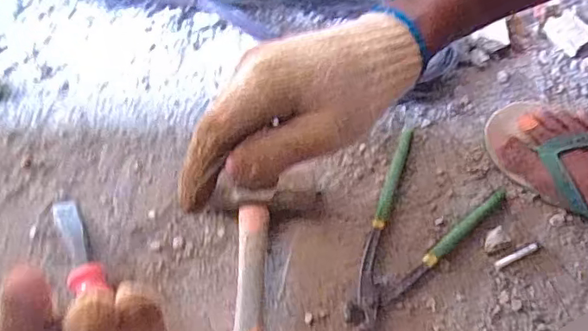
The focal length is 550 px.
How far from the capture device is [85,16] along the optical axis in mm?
650

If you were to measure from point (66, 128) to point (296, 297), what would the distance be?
0.990 feet

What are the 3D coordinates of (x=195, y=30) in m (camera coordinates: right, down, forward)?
(-0.116, -0.159, 0.658)

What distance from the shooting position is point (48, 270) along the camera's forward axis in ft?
1.749

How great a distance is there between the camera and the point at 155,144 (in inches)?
23.58

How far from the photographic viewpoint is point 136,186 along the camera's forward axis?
1.897 feet

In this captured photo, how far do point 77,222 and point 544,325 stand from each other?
1.557 ft

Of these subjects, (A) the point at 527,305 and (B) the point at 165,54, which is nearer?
(A) the point at 527,305

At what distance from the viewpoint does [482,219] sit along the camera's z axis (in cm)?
58.2

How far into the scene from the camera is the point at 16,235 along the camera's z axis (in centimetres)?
54.5

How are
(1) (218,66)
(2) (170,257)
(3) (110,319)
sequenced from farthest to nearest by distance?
1. (1) (218,66)
2. (2) (170,257)
3. (3) (110,319)

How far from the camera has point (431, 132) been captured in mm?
631

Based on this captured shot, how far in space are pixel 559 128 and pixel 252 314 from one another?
392 millimetres

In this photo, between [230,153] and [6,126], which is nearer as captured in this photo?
[230,153]

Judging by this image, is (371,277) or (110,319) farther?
(371,277)

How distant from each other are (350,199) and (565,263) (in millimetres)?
236

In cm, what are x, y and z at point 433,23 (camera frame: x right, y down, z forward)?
(9.1, -9.2, 35.6)

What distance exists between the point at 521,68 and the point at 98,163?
50.8 centimetres

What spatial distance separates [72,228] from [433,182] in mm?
376

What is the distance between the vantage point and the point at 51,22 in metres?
0.640

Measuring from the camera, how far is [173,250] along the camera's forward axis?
21.67 inches

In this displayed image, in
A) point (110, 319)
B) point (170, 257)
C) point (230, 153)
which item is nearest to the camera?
point (110, 319)

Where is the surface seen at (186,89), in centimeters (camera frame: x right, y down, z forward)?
(-12.2, -8.6, 63.0)
